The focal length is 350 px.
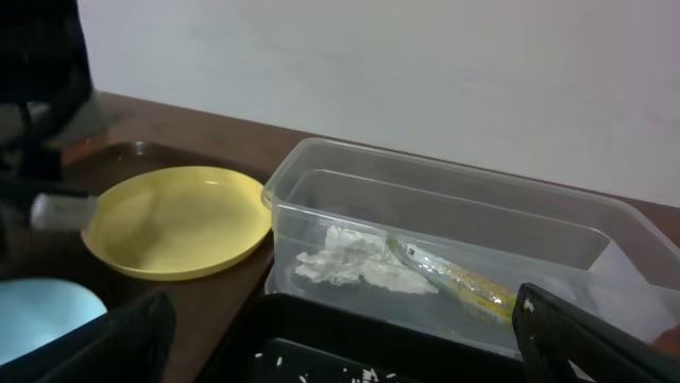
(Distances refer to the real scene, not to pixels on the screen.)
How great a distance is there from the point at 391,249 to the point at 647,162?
0.52 meters

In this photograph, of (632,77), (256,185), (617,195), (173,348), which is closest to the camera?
(173,348)

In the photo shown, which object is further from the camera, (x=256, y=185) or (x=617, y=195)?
(x=617, y=195)

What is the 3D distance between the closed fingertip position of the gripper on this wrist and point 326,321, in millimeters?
172

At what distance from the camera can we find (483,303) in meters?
0.26

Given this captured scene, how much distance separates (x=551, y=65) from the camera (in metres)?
0.49

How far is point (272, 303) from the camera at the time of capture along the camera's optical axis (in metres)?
0.25

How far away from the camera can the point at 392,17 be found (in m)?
0.51

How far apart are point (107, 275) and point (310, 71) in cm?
42.4

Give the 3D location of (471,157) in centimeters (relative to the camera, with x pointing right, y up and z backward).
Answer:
(22.8, 5.4, -58.5)

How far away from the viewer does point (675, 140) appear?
1.644 feet

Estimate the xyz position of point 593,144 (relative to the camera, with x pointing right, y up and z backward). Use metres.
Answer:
(0.397, 0.071, -0.528)

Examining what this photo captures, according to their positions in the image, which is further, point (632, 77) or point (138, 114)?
point (138, 114)

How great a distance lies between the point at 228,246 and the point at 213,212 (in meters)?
0.06

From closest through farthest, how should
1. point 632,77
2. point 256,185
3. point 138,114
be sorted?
point 256,185 → point 632,77 → point 138,114

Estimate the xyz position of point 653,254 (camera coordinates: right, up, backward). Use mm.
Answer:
(252, -52, -272)

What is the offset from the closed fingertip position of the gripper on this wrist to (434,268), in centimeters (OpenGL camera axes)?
(7.1, -2.3, -15.6)

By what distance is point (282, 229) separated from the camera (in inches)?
10.40

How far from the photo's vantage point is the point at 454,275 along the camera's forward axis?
0.823 feet

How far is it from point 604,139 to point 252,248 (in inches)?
21.38

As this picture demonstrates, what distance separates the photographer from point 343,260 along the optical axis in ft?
0.88

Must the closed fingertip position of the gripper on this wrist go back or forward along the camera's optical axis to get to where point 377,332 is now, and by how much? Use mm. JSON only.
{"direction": "forward", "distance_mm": 154}

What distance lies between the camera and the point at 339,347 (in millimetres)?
256

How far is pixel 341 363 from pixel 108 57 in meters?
0.71

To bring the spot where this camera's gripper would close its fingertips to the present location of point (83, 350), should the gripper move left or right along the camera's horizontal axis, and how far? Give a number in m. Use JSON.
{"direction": "left", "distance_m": 0.047}

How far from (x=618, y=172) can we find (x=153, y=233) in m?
0.66

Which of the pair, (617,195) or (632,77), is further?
(617,195)
